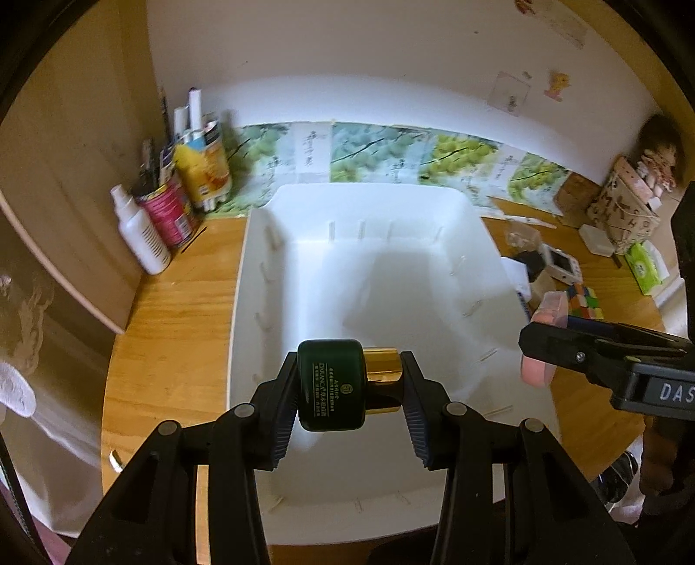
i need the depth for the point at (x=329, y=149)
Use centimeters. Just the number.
38.7

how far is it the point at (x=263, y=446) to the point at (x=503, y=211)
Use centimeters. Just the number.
50.5

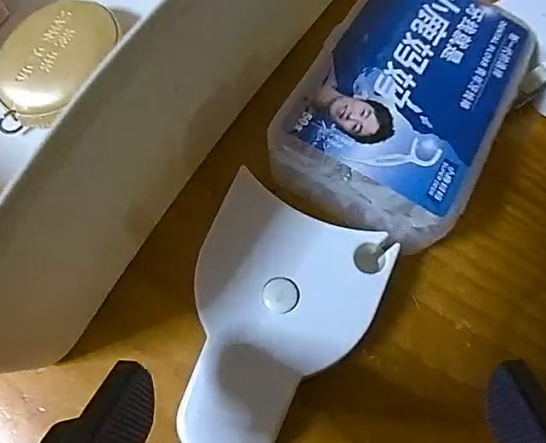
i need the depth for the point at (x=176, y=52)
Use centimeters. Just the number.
10.8

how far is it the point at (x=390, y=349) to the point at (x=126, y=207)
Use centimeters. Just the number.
9.0

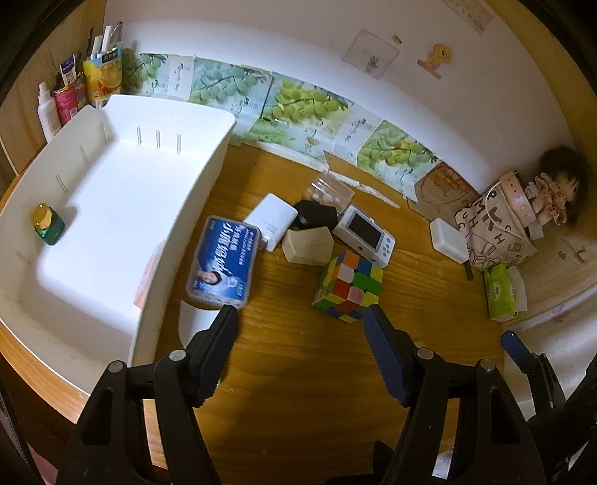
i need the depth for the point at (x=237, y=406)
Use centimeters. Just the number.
18.2

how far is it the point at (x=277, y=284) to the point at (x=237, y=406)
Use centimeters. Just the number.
14.2

